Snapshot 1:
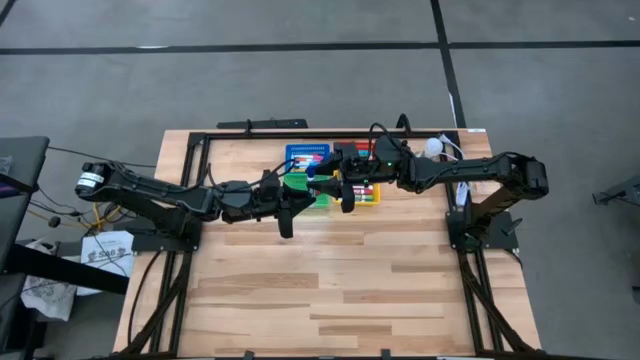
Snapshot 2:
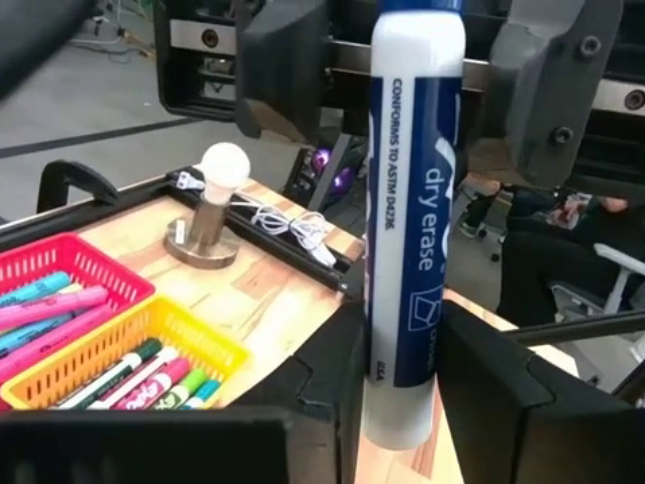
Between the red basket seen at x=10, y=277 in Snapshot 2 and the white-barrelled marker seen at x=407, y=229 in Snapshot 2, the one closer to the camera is the white-barrelled marker.
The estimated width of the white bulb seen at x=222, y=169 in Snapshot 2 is 0.074 metres.
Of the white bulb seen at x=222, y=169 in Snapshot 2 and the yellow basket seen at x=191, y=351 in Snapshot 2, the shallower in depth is the yellow basket.
